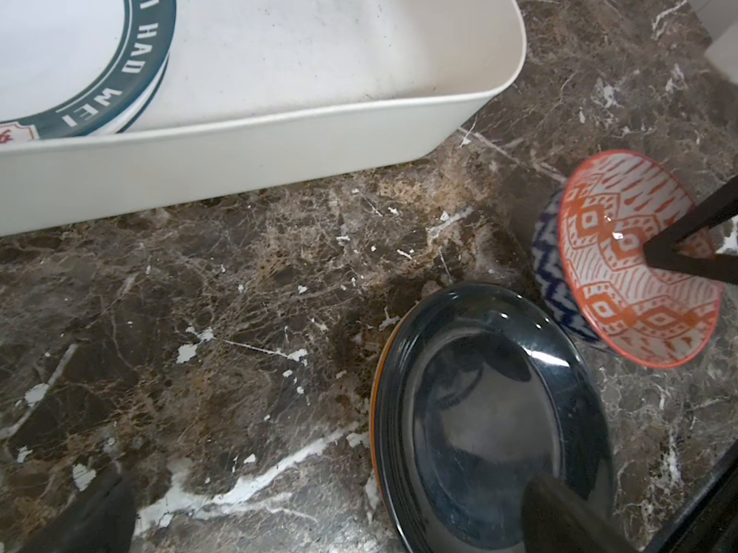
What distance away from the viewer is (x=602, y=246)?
0.289 m

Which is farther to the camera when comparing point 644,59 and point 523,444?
point 644,59

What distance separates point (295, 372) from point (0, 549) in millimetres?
136

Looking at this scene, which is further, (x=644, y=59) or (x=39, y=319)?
(x=644, y=59)

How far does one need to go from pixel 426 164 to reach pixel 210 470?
21.6cm

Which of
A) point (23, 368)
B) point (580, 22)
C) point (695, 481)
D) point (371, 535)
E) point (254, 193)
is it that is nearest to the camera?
point (23, 368)

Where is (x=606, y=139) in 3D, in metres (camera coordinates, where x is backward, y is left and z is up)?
(-0.358, -0.196, 0.108)

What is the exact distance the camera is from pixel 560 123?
34.1 centimetres

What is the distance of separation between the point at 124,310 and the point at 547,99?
0.344 meters

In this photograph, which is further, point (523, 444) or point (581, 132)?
point (581, 132)

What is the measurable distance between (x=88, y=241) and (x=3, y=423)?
0.082 metres

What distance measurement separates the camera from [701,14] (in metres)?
0.528

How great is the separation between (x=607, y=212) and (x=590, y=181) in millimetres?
30

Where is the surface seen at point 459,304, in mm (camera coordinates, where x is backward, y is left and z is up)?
(-224, -48, -14)

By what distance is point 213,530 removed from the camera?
17.5cm

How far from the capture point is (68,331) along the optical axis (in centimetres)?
17.0

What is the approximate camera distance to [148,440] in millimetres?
173

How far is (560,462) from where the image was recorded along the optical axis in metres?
0.234

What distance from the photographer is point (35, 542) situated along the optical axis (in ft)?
0.215

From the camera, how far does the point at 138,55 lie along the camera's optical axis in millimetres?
181

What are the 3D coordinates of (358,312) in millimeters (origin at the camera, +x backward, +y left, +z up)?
(-230, 7, -19)

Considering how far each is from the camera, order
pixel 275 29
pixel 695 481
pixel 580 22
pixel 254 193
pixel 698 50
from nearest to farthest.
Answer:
pixel 254 193 → pixel 275 29 → pixel 695 481 → pixel 580 22 → pixel 698 50

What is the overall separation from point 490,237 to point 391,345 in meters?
0.124
